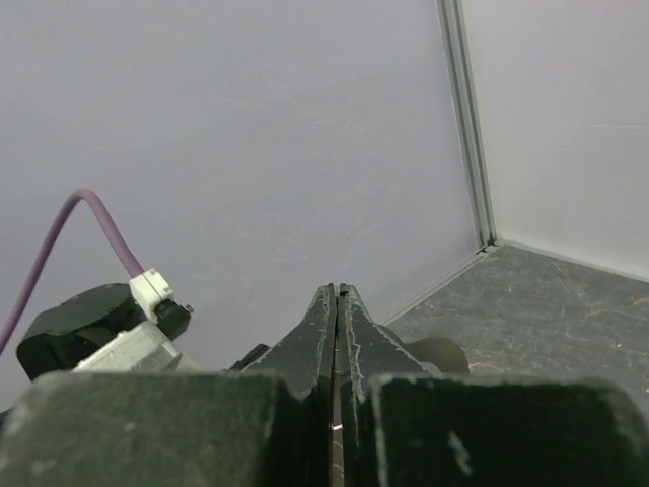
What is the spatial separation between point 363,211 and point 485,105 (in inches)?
12.01

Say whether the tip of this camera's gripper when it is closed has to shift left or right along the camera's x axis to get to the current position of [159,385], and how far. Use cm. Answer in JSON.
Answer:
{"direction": "left", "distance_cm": 1.8}

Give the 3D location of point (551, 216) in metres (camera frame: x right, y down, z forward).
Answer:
(0.418, -0.049, 0.787)

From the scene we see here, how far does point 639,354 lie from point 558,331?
104 millimetres

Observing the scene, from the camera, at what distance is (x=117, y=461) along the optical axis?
31 mm

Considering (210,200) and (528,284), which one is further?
(528,284)

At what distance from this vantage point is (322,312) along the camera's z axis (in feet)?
0.388

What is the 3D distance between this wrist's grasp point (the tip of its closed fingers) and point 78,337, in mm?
185

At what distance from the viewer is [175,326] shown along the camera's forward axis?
21.4 cm

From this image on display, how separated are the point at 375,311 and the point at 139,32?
0.593 m

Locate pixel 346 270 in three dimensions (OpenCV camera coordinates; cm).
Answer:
(4.0, 4.8, 79.0)

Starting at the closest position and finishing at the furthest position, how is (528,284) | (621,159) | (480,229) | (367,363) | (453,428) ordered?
(453,428) < (367,363) < (621,159) < (528,284) < (480,229)

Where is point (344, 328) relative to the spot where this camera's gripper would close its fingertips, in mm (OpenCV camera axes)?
(0, 3, -43)

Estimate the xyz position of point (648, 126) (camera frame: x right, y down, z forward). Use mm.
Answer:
(452, -163, 588)

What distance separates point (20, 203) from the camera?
1.732 ft

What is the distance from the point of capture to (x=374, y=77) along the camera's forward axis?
28.56 inches

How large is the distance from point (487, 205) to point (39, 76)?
779 millimetres

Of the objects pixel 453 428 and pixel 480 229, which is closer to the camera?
pixel 453 428

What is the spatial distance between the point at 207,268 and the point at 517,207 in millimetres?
591

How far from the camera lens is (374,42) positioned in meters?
0.709

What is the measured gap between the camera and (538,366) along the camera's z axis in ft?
1.894

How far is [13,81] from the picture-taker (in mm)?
499

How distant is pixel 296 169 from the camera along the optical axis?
2.283 feet

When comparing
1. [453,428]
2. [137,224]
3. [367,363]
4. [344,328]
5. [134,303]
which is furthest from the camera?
[137,224]

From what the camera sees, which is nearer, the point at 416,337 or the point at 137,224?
the point at 137,224

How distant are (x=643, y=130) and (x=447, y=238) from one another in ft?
1.283

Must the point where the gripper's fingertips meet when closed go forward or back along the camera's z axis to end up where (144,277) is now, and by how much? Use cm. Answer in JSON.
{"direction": "forward", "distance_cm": 7.6}
